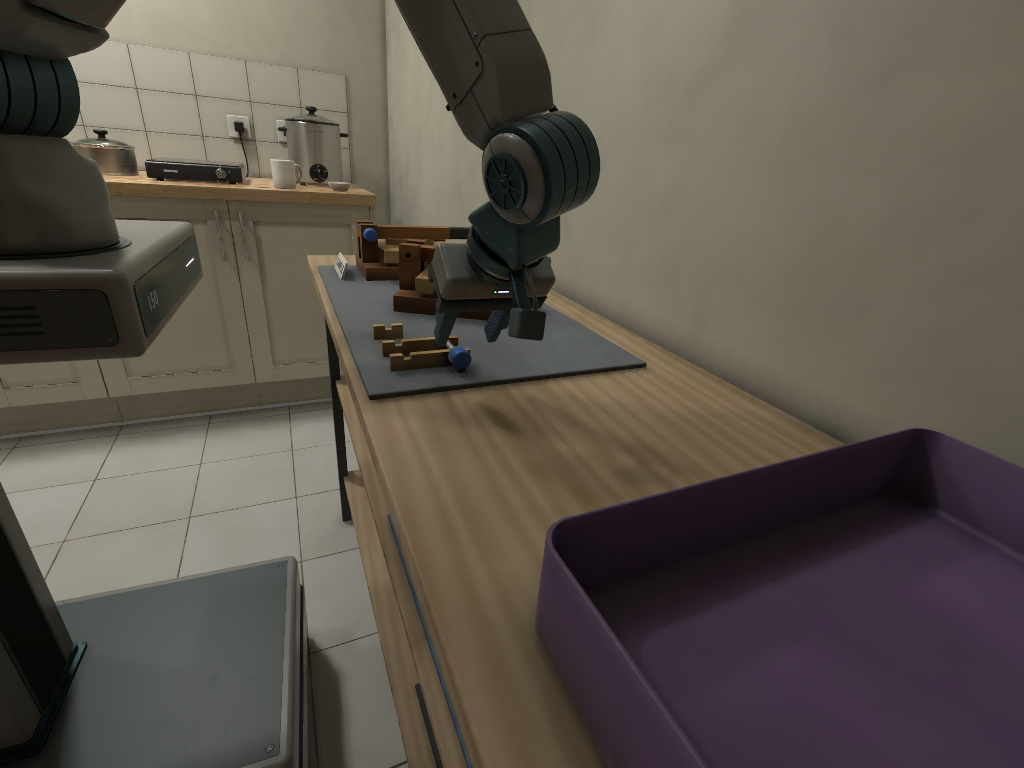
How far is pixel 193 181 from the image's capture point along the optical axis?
174.6 cm

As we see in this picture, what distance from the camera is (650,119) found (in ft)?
2.41

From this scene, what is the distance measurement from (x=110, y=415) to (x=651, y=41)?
2.21 m

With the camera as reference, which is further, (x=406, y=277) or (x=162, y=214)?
(x=162, y=214)

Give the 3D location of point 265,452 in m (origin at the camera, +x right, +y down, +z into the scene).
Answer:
(-0.932, 0.259, 1.807)

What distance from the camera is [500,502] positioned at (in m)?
0.38

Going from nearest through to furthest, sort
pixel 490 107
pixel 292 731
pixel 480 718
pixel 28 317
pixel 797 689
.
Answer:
pixel 480 718 < pixel 797 689 < pixel 490 107 < pixel 28 317 < pixel 292 731

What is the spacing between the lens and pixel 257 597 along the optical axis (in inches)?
37.10

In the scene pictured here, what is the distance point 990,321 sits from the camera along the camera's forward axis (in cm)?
40.4

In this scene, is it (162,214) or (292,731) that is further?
(162,214)

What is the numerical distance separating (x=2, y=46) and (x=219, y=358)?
1.66 meters

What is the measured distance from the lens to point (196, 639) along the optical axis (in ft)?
2.80

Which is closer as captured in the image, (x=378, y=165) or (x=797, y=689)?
(x=797, y=689)

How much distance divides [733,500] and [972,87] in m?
0.41

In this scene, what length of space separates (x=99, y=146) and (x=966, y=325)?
7.624ft

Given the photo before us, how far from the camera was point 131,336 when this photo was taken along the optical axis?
47.4cm

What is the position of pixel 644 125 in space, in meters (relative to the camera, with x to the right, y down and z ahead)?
(0.207, -0.404, 0.748)

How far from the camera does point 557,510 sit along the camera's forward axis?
37.9 centimetres

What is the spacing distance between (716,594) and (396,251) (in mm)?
844

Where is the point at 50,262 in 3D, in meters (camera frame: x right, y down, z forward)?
(-0.440, -0.116, 0.456)

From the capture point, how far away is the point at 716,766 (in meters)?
0.22

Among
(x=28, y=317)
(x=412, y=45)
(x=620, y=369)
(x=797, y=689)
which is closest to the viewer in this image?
(x=797, y=689)

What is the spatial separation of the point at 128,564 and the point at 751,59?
68.66 inches
